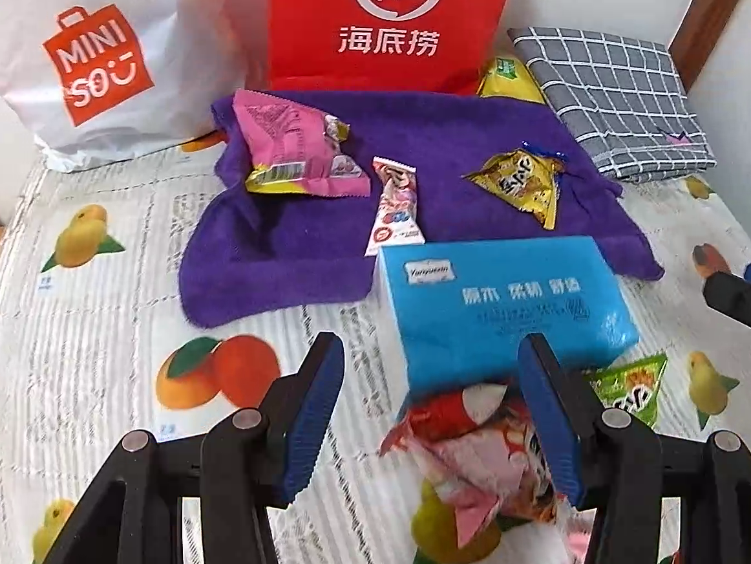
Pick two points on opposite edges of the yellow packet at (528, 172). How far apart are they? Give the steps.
Real size ≈ 5.1 cm
Edges: (508, 203), (540, 154)
Size in the image = √((540 - 508)² + (203 - 154)²) = 59 px
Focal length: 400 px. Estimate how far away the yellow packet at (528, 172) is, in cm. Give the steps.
Distance = focal length × real size / size in the image = 400 × 5.1 / 59 = 34.6 cm
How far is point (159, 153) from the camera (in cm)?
30.8
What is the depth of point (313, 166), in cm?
28.2
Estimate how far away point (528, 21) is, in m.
0.481
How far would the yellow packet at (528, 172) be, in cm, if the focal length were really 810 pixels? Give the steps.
Distance = focal length × real size / size in the image = 810 × 5.1 / 59 = 70.0 cm
